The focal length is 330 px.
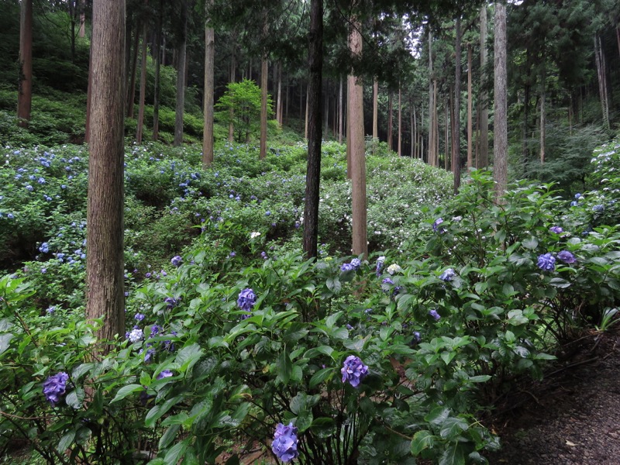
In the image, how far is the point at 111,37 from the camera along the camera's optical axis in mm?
3082

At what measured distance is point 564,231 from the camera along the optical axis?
2.38m

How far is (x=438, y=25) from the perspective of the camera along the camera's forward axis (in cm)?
374

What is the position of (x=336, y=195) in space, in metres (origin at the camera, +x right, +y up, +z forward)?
(0.75, 1.03, 9.14)

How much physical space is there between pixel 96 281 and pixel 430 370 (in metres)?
2.89

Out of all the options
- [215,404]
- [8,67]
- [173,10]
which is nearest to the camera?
[215,404]

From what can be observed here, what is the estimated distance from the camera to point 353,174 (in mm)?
5953

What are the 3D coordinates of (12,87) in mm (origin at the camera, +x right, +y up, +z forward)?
(-12648, 6151, 13852)

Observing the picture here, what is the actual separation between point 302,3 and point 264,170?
8.76m

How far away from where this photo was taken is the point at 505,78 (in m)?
8.83

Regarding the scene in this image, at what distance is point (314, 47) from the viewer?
2.97 meters

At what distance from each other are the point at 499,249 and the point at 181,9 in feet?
48.6

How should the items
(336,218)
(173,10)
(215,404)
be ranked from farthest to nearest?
(173,10) → (336,218) → (215,404)

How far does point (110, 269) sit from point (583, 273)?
11.7 feet

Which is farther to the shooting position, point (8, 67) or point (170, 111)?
point (170, 111)

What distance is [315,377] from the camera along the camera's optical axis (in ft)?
3.52

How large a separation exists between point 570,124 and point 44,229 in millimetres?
22112

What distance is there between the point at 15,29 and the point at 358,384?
84.1 feet

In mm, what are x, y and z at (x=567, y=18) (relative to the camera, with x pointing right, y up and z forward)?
(9556, 7947, 12070)

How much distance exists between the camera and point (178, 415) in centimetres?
94

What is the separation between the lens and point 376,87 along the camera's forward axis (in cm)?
1856

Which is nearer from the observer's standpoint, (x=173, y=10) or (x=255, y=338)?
(x=255, y=338)

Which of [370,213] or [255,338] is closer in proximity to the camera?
[255,338]
